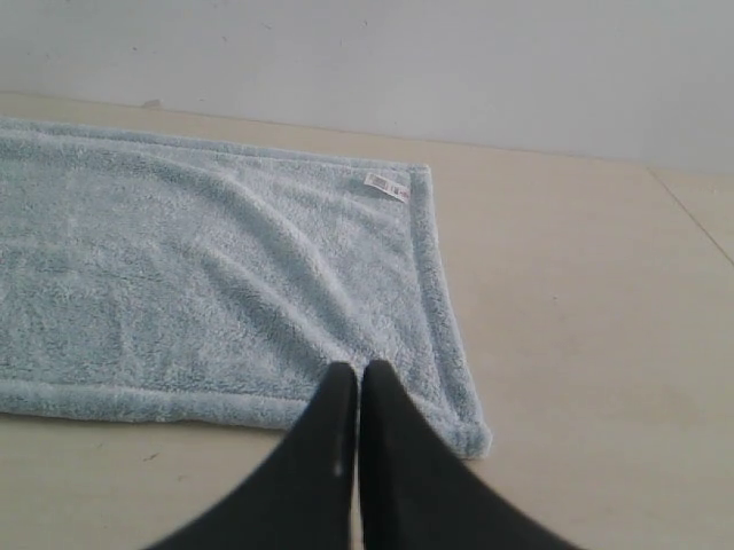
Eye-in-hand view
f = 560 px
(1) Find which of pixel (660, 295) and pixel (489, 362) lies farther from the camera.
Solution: pixel (660, 295)
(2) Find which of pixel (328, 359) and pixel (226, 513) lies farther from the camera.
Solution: pixel (328, 359)
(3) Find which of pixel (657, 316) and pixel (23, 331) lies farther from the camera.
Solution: pixel (657, 316)
